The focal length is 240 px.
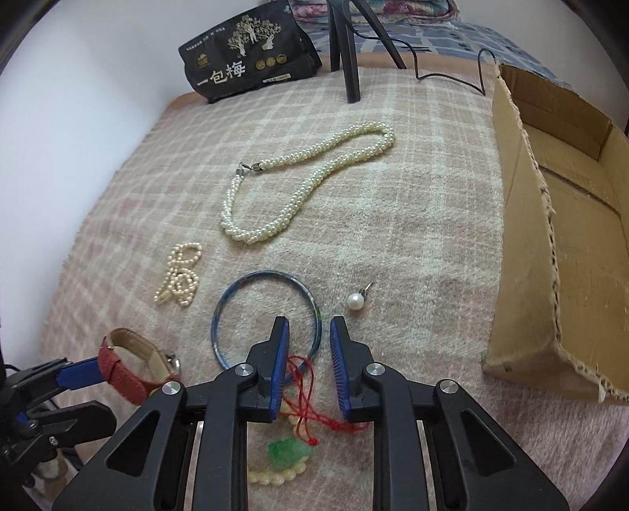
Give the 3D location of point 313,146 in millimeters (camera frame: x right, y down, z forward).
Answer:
(3, -100, 194)

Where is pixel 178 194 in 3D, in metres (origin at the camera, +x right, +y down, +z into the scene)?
(-0.145, -0.074, 0.232)

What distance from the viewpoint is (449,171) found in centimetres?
14.6

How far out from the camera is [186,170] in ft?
0.823

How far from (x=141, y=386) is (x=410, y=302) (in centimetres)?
15.5

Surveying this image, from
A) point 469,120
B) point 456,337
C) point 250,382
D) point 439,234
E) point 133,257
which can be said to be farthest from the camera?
point 133,257

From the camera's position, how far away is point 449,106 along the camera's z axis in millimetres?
184

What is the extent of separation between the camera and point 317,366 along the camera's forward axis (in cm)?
11.6

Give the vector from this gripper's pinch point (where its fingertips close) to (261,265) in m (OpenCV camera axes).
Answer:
(-0.032, -0.034, 0.025)

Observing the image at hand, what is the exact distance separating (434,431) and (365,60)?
0.455m

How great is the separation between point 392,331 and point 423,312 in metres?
0.018

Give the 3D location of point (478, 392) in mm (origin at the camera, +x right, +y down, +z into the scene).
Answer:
(83, 64, 84)

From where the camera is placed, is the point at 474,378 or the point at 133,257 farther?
the point at 133,257

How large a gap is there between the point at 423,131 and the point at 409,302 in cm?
15.5

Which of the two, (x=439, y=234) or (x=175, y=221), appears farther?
(x=175, y=221)

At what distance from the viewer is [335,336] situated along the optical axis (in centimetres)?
10.2

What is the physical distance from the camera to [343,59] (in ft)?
0.687

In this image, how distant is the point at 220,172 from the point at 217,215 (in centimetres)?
6.2

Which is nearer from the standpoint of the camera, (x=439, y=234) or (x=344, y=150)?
(x=439, y=234)

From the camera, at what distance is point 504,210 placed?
116 millimetres

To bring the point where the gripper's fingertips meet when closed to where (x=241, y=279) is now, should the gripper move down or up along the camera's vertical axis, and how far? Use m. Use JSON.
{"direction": "up", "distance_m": 0.025}

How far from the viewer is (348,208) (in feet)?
0.512

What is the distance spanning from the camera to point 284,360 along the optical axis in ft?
0.303

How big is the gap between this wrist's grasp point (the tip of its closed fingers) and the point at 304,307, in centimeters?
1.3

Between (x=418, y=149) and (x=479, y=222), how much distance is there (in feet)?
0.263

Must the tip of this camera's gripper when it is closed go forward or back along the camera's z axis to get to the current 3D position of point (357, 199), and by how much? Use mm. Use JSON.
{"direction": "forward", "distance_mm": 28}

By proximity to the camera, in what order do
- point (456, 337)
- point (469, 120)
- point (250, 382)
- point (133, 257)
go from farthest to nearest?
point (133, 257) → point (469, 120) → point (456, 337) → point (250, 382)
